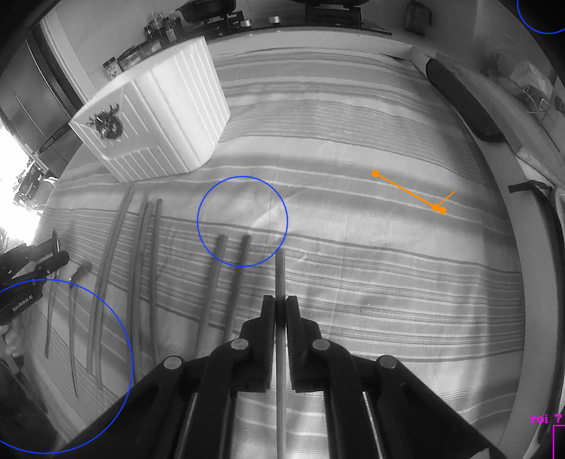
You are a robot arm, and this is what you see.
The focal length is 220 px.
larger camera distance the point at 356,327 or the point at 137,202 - The point at 137,202
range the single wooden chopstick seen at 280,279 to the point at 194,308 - 7.6 cm
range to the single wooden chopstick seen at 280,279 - 13.4 cm
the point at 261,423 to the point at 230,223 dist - 16.0 cm
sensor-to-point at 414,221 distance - 15.9 cm
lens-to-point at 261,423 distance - 11.3 cm
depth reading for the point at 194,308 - 15.5 cm
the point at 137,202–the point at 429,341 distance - 31.5 cm
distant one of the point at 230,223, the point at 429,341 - The point at 230,223
